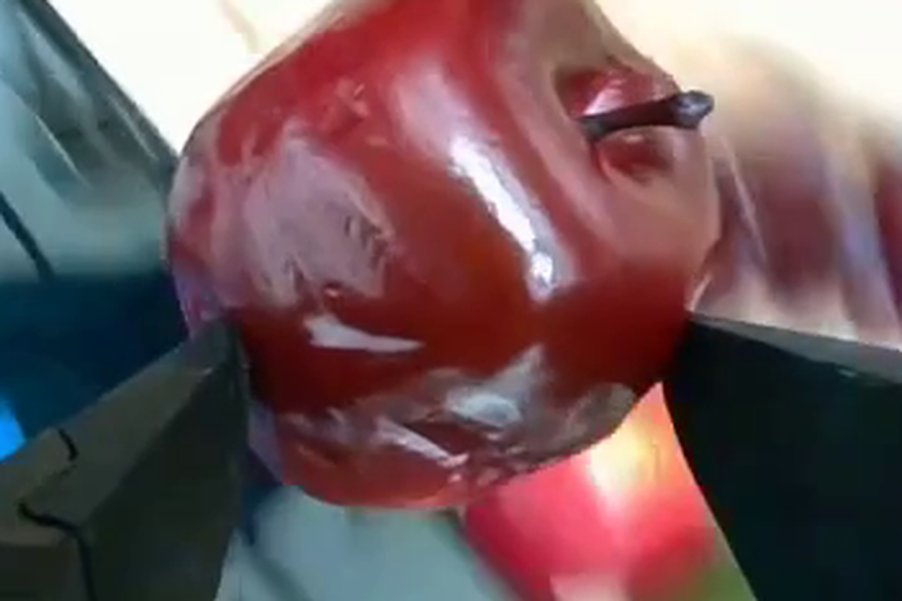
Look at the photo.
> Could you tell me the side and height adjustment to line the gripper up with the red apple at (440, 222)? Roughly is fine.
3mm left, 21mm up
